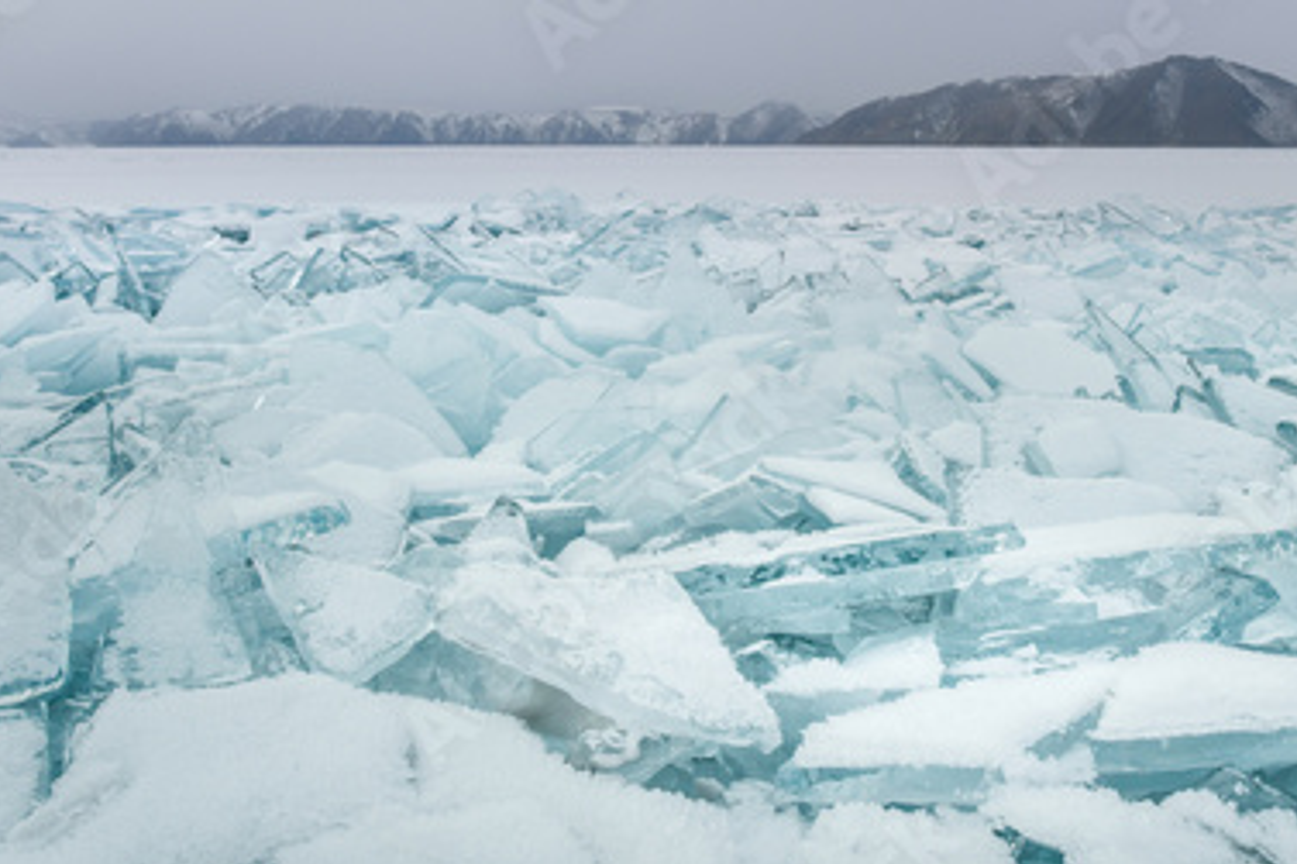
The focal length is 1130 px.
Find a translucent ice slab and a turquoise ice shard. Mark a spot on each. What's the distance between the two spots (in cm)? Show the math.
Translucent ice slab: at (607, 645), depth ≈ 204.7 cm
Turquoise ice shard: at (1264, 710), depth ≈ 193.5 cm
Gap across the image ≈ 113.1 cm
Depth gap = 204.7 - 193.5 = 11.2 cm
Straight-line distance = sqrt(gap across the image^2 + depth gap^2) = sqrt(113.1^2 + 11.2^2) = 113.7 cm
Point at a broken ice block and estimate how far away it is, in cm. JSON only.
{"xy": [159, 820], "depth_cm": 170.0}
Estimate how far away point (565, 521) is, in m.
2.830
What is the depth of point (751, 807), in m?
1.913
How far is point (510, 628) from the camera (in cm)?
202.7
